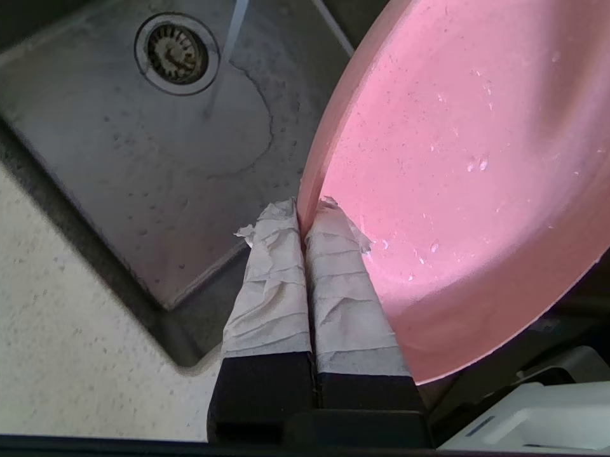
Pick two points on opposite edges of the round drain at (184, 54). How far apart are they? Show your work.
True size ≈ 11.7 cm
Endpoints: (135, 54), (218, 54)
Size in pixels = 218 - 135 = 83 px
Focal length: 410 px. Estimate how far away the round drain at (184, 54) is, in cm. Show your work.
Distance = focal length * true size / size in pixels = 410 * 11.7 / 83 = 57.8 cm
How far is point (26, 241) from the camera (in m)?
0.32
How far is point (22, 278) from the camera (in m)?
0.31
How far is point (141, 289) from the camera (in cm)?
54.1
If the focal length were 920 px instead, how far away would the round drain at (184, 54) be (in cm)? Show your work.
Distance = focal length * true size / size in pixels = 920 * 11.7 / 83 = 129.7 cm
